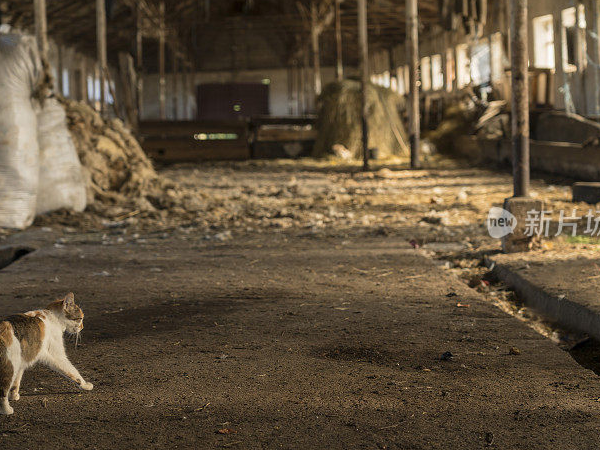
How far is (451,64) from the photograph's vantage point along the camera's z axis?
28.4 metres

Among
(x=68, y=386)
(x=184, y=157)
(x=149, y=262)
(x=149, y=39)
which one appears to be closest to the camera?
(x=68, y=386)

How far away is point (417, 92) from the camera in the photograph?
693 inches

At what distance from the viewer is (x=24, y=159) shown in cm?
923

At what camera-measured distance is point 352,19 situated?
35.0 meters

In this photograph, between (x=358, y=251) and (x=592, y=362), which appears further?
(x=358, y=251)

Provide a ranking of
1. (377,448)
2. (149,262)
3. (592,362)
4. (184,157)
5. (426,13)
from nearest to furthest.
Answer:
(377,448), (592,362), (149,262), (184,157), (426,13)

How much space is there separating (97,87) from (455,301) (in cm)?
3857

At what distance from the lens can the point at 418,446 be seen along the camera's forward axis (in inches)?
112

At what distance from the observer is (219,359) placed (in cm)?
407

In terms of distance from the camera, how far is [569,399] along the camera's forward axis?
3.38 metres

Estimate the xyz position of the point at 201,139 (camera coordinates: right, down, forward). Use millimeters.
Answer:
(-2824, -2452, 24648)

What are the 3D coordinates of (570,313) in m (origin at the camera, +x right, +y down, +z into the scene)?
(1.60, 0.52, 5.06)

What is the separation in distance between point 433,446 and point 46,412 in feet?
4.78

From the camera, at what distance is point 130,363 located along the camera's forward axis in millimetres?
4026

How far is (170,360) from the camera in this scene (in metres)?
4.07

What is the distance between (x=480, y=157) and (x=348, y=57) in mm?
26323

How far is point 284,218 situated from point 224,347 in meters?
5.99

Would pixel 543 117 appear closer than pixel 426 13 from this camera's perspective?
Yes

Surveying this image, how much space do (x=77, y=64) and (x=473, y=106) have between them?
19.3 m

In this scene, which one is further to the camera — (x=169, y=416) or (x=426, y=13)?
(x=426, y=13)

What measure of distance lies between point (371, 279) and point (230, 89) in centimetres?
3934

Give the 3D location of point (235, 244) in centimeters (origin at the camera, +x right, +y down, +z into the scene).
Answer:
(-62, 19, 826)
